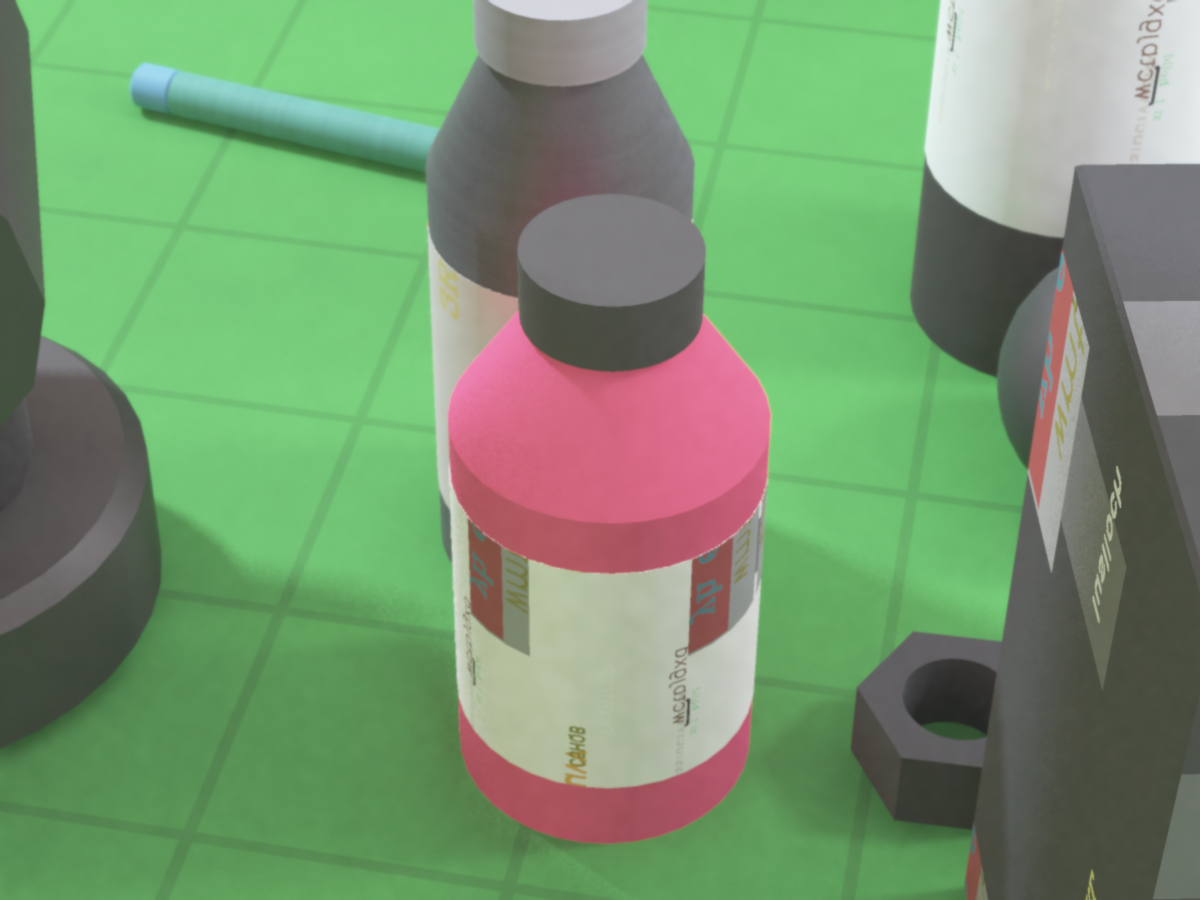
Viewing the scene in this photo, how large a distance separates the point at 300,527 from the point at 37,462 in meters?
0.06

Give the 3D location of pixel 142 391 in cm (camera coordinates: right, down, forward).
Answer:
(-9.9, -1.3, 56.3)

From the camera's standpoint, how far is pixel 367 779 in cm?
48.0

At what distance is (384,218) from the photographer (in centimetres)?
61.2

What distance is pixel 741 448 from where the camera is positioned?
0.43 meters

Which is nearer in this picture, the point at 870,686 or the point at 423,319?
the point at 870,686

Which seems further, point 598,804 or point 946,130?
point 946,130

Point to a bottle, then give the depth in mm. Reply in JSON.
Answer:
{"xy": [607, 533], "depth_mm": 419}

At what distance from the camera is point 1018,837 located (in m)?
0.41

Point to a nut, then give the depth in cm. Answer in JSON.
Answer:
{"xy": [914, 700], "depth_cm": 48.5}

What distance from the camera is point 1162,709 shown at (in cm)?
31.6

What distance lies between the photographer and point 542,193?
452 millimetres

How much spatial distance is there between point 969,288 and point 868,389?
31mm

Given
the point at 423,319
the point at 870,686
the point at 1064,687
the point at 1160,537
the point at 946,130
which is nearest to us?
the point at 1160,537

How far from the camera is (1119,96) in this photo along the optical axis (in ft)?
1.70

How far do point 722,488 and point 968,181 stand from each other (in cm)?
14.8

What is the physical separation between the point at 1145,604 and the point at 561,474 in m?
0.12

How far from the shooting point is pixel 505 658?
17.58 inches

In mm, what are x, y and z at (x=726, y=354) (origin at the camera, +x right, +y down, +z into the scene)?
(21, -16, 431)
